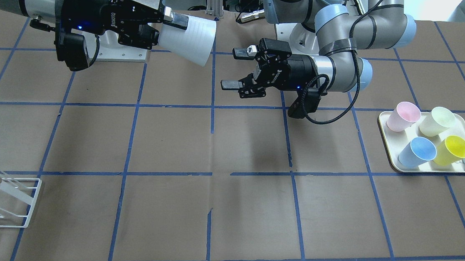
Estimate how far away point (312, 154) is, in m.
0.899
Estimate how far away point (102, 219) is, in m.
0.773
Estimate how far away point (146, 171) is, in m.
0.845
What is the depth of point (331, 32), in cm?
62.8
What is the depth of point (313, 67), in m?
0.579
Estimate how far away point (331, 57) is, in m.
0.611
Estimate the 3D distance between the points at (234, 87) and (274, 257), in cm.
45.4
